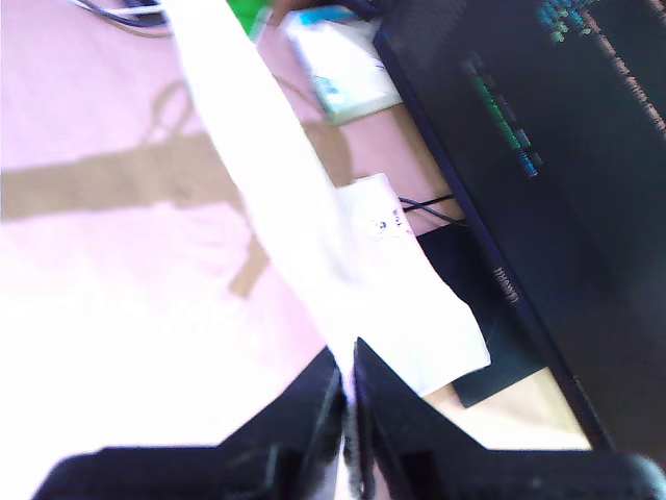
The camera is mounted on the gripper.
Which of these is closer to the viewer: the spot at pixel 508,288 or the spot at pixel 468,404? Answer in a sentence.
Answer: Between the spot at pixel 508,288 and the spot at pixel 468,404, the lens is nearest to the spot at pixel 508,288.
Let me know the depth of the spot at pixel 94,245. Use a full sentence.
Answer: The distance between the camera and the spot at pixel 94,245 comes out to 449mm.
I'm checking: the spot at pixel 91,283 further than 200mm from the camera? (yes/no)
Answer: yes
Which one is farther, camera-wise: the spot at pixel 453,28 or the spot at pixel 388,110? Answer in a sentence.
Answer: Of the spot at pixel 453,28 and the spot at pixel 388,110, the more remote from the camera is the spot at pixel 388,110.
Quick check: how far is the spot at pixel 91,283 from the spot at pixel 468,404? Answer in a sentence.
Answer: Taking depth into account, the spot at pixel 91,283 and the spot at pixel 468,404 are 381mm apart.
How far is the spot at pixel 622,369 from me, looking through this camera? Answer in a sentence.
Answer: Relative to the camera, the spot at pixel 622,369 sits at a depth of 323mm.
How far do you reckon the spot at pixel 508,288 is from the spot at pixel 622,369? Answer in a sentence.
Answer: Between the spot at pixel 508,288 and the spot at pixel 622,369, the distance is 105mm.
